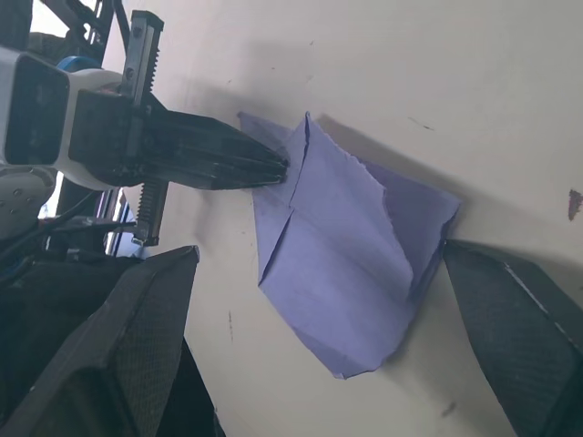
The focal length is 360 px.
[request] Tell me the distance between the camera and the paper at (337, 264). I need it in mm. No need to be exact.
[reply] 134 mm
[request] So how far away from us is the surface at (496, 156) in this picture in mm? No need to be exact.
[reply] 102 mm
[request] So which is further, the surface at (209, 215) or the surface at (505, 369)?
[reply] The surface at (209, 215)
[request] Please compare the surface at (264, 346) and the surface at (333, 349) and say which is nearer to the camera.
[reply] The surface at (333, 349)
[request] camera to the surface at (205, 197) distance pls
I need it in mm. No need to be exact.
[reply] 242 mm
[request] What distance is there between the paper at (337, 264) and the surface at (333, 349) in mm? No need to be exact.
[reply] 30 mm
